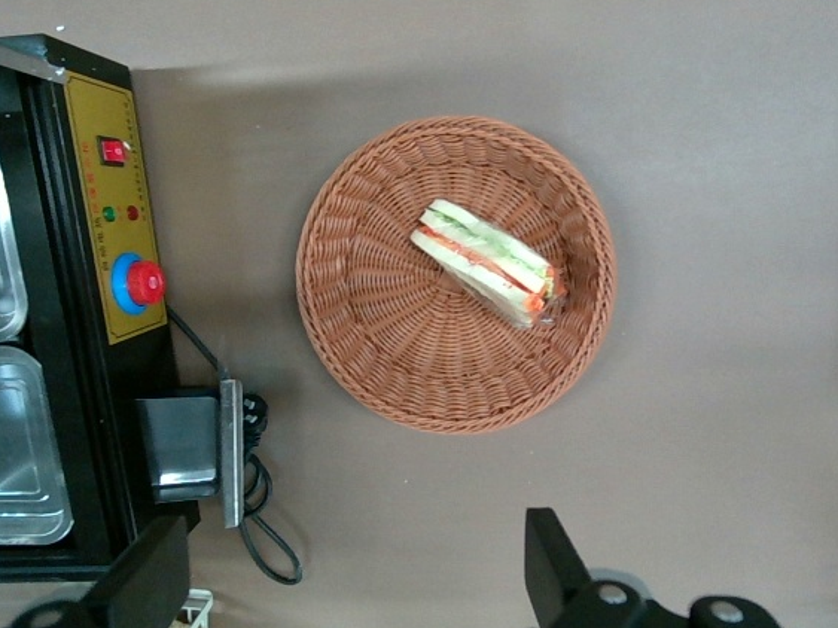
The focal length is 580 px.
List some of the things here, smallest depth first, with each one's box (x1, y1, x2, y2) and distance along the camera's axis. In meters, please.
- wrapped sandwich: [411, 199, 566, 327]; 0.477 m
- brown wicker basket: [296, 118, 616, 433]; 0.583 m

